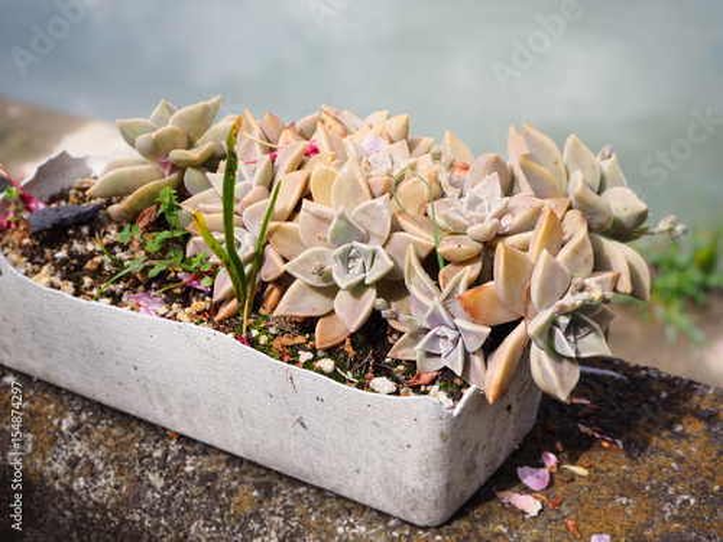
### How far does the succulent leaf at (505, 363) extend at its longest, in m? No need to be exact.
0.04 m

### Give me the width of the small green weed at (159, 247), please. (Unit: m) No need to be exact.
0.06 m

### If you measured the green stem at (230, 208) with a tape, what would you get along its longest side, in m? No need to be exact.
0.10 m

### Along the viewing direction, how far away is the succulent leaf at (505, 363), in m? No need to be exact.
0.55 m

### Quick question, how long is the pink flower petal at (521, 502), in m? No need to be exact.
0.03 m

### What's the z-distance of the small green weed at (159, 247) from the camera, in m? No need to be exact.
0.67 m

